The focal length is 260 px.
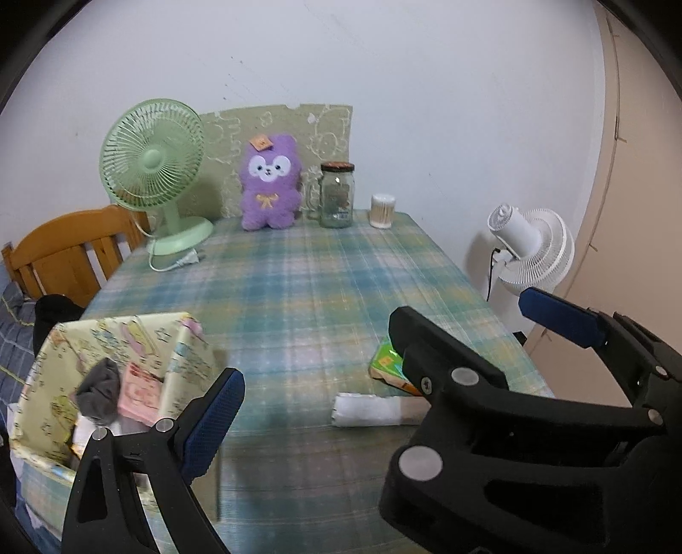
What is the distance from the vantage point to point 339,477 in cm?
18.2

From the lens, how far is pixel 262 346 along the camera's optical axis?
0.292 m

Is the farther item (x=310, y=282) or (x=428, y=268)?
(x=428, y=268)

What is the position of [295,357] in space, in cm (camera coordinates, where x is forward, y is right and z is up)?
(28.4, -5.4, -6.6)

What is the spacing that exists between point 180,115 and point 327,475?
0.553m

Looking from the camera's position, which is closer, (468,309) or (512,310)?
(468,309)

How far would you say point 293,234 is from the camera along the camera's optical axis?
531mm

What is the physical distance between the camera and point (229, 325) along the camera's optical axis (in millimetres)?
315

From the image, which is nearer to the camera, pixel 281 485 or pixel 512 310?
pixel 281 485

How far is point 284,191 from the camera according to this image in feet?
1.693

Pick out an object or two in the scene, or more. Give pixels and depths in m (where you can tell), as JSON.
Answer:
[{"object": "purple plush", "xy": [269, 188], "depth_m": 0.499}, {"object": "grey sock", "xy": [100, 392]}, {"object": "yellow patterned box", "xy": [107, 341]}]

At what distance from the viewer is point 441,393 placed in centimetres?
5.7

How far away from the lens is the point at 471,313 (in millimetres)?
358

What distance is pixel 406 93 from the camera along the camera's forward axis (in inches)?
19.20

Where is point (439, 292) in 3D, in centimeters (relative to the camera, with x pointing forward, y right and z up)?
(39.5, 15.1, 0.9)

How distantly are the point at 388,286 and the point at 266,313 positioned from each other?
186mm

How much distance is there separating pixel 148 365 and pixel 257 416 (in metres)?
0.121

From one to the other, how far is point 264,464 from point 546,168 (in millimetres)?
1108
